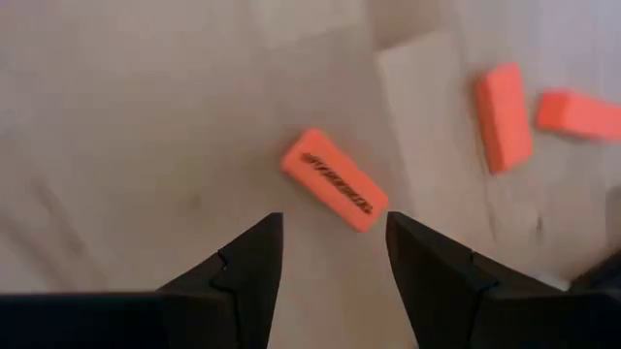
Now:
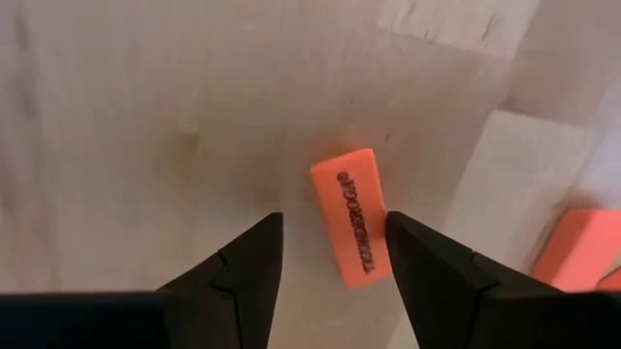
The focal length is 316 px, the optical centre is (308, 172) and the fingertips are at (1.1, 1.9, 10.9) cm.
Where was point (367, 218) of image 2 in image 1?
[346, 176]
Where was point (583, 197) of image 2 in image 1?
[476, 68]
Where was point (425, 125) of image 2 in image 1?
[339, 93]
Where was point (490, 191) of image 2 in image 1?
[416, 108]
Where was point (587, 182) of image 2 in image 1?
[471, 59]
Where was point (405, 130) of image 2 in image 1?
[328, 104]
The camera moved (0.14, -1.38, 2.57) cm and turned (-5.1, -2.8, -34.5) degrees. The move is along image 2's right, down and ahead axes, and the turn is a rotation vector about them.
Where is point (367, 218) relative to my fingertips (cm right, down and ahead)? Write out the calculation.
Same point in image 1: (346, 176)
Lens distortion: small
With the camera's turn undone = (346, 176) rotated by (5.1, 2.8, 34.5) degrees = (360, 175)
Shift in y = 175 - 218 = -43 px
Pixels from centre = 175 - 172 = 3 px
Depth = (focal length × move down - pixels from centre × move ahead) / shift = (316 × (-1.38) - 3 × 2.57) / (-43) = (-436.08 - 7.71) / (-43) = -443.79 / (-43) = 10.3 cm
Right of the camera = (x - centre x) × depth / focal length = (367 - 308) × 10.3 / 316 = 1.9 cm
Down from the camera = (y - centre y) × depth / focal length = (218 - 172) × 10.3 / 316 = 1.5 cm
Offset = (right, down, depth) - fingertips = (1.9, 1.5, 10.3) - (1.1, 1.9, 10.9) = (0.8, -0.4, -0.6) cm
Between the fingers? yes
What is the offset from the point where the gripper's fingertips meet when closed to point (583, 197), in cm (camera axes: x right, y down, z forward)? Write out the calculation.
Same point in image 1: (476, 68)
Lens distortion: small
With the camera's turn undone = (476, 68) rotated by (5.1, 2.8, 34.5) degrees = (539, 160)
Shift in x = 539 - 583 = -44 px
Pixels from centre = 539 - 308 = 231 px
Depth = (focal length × move right - pixels from centre × move ahead) / shift = (316 × 0.14 - 231 × 2.57) / (-44) = (44.24 - 593.67) / (-44) = -549.43 / (-44) = 12.5 cm
Right of the camera = (x - centre x) × depth / focal length = (583 - 308) × 12.5 / 316 = 10.9 cm
Down from the camera = (y - centre y) × depth / focal length = (197 - 172) × 12.5 / 316 = 1.0 cm
Offset = (right, down, depth) - fingertips = (10.9, 1.0, 12.5) - (1.1, 1.9, 10.9) = (9.8, -0.9, 1.6) cm
Between the fingers? no
